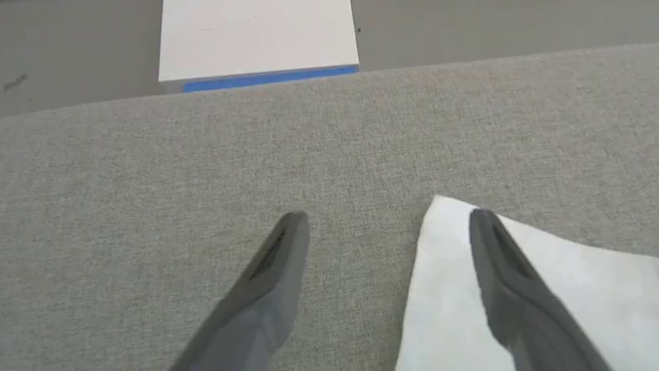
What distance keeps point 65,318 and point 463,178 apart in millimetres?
173

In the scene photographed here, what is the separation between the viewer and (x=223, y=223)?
180mm

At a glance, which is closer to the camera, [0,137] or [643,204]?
[643,204]

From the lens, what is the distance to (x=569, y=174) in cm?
17.9

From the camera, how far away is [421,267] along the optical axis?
16.5 cm

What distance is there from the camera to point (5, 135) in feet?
0.692

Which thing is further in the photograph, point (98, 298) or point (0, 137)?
point (0, 137)

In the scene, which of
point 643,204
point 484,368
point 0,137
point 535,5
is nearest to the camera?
point 484,368

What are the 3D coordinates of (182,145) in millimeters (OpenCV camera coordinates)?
(-68, -19, 200)

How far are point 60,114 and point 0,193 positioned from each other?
0.046m

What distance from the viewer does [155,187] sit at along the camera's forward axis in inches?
7.49

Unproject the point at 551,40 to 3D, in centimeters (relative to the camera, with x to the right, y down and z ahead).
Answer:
(35.9, -23.6, 63.3)

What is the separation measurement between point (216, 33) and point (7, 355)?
0.406 meters

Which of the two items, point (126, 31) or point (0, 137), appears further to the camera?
point (126, 31)

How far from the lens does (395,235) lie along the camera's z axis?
17.2 centimetres

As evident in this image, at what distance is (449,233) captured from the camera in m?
0.170

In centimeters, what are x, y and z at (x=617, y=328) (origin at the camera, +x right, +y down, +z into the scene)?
(11.3, 5.6, 14.7)

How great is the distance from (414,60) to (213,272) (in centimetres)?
55.3

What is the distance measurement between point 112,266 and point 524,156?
0.186 metres

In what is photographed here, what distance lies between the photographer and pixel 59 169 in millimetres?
199

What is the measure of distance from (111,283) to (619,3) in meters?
0.827

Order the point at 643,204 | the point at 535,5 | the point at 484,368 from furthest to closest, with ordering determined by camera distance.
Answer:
the point at 535,5 > the point at 643,204 > the point at 484,368

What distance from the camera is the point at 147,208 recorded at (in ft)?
0.610
